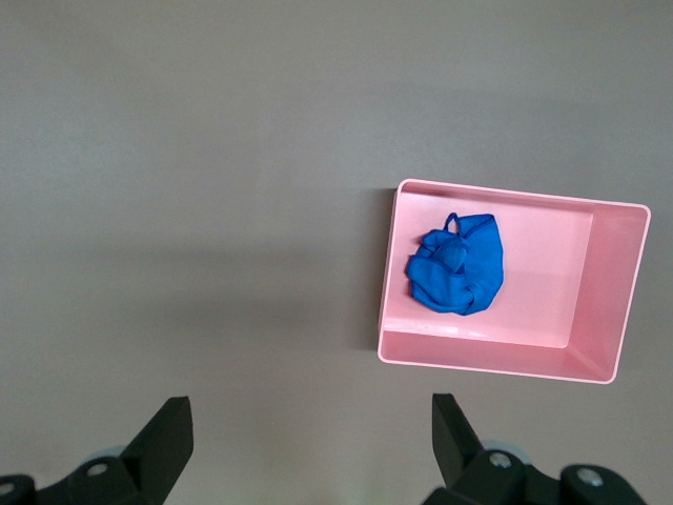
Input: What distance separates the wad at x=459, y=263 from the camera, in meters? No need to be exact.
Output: 0.57 meters, roughly.
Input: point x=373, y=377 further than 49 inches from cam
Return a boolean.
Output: False
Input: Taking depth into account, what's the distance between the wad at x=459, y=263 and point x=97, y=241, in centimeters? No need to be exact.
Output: Somewhere around 55 centimeters.
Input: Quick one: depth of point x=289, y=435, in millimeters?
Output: Maybe 672 millimeters.
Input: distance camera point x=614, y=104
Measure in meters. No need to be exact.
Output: Estimated at 0.59 meters.
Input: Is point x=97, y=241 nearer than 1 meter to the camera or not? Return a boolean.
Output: True
